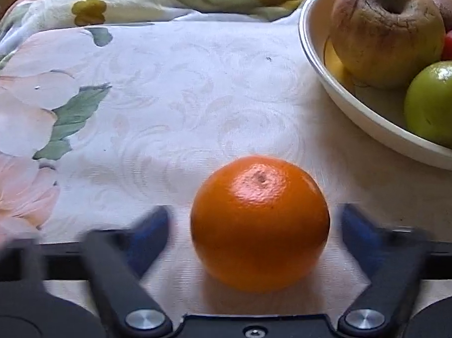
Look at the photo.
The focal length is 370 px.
[request] In the photo, does the big green apple at column 450, row 100 lie right or left of the tangerine at column 258, row 215?
[reply] right
[request] Is the tangerine at column 258, row 215 under 3 cm across?
[reply] No
[request] Ignoring horizontal offset, is the big green apple at column 450, row 100 down or up from the tangerine at column 258, row 215 in the frame?
[reply] up
